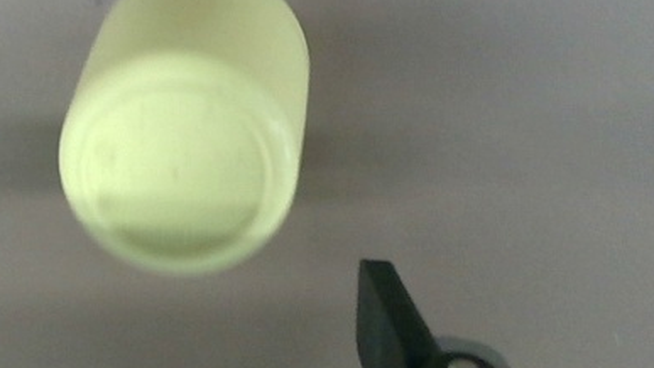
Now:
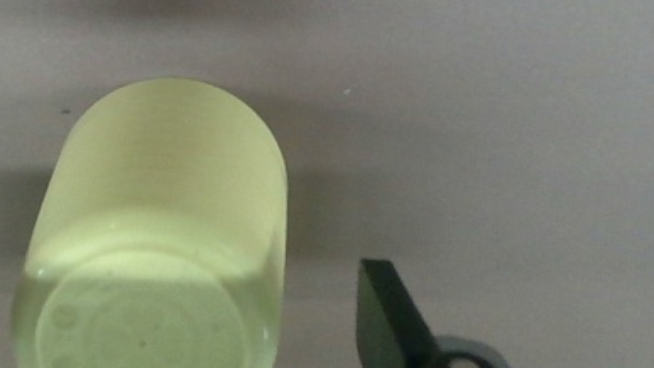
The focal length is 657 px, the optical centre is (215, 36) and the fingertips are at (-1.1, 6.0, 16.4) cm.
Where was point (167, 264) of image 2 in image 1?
[195, 102]
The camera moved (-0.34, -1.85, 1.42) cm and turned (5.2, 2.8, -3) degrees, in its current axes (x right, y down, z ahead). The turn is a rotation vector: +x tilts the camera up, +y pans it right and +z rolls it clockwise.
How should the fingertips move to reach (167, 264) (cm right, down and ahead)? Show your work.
In image 1: (195, 102)
Lens distortion: small
Corrected for the turn = (195, 102) rotated by (-5.2, -2.8, 3) degrees = (157, 161)
Parallax in y = 161 - 264 = -103 px
Pixels from centre = 161 - 36 = 125 px
Depth = (focal length * move down - pixels from centre * move ahead) / parallax = (657 * (-1.85) - 125 * 1.42) / (-103) = (-1215.45 - 177.5) / (-103) = -1392.95 / (-103) = 13.5 cm
Right of the camera = (x - centre x) * depth / focal length = (167 - 215) * 13.5 / 657 = -1.0 cm
Down from the camera = (y - centre y) * depth / focal length = (264 - 36) * 13.5 / 657 = 4.7 cm
Offset = (right, down, depth) - fingertips = (-1.0, 4.7, 13.5) - (-1.1, 6.0, 16.4) = (0.1, -1.3, -2.9) cm
If I closed now, would that point be between the fingertips? maybe
